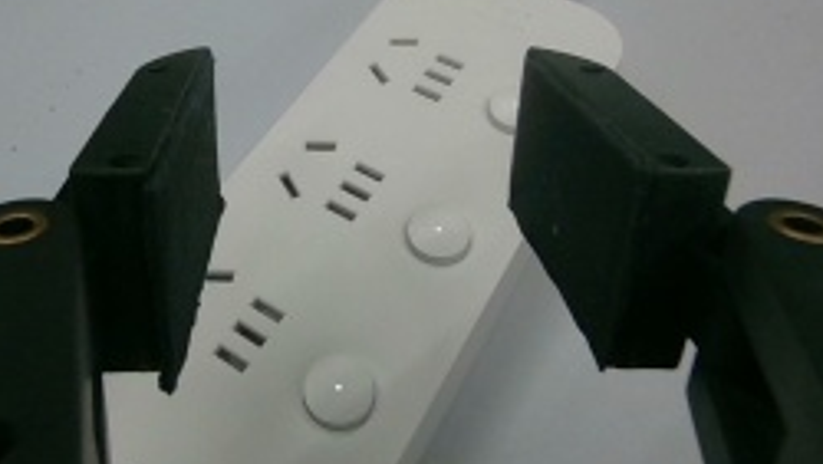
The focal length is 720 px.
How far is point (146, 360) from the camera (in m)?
0.09
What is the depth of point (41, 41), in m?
0.25
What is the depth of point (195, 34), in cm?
25.1
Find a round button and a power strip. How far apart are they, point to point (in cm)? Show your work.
Round button: pixel (340, 386), depth ≈ 14.2 cm
Power strip: pixel (370, 251), depth ≈ 16.2 cm
Offset in the image plane ≈ 2.5 cm
Depth offset = 16.2 - 14.2 = 2.0 cm
Straight-line distance = sqrt(offset in the image plane^2 + depth offset^2) = sqrt(2.5^2 + 2.0^2) = 3.2 cm
